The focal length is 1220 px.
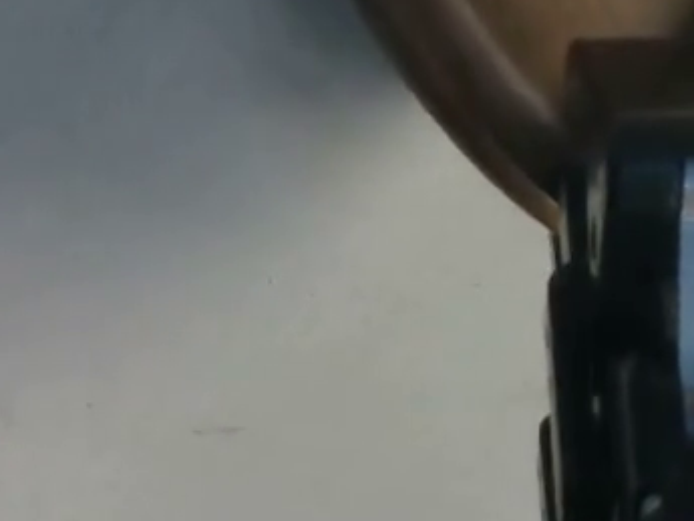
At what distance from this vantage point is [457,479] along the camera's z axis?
1.461 feet

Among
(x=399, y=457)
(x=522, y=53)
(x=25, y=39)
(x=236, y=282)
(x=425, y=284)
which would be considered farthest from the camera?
(x=399, y=457)

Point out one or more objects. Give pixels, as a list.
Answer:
- cup (604, 9)

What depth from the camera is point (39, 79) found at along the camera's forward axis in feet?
0.84

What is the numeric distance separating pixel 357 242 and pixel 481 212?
0.04 meters

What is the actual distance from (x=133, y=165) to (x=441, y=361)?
137mm

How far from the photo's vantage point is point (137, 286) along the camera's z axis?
0.31 meters

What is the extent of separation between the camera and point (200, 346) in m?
0.34

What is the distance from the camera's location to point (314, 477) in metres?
0.41

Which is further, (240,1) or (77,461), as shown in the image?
(77,461)

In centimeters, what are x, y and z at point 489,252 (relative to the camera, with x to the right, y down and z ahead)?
(4.0, -0.2, 34.6)

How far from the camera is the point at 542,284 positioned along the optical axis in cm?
36.6

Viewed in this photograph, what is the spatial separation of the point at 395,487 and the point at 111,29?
0.755 ft

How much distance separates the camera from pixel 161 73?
263 mm

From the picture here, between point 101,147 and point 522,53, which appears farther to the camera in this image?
point 101,147

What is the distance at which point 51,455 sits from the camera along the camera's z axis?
0.35 metres

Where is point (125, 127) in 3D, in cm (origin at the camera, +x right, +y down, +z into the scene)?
(-4.7, -2.8, 27.1)
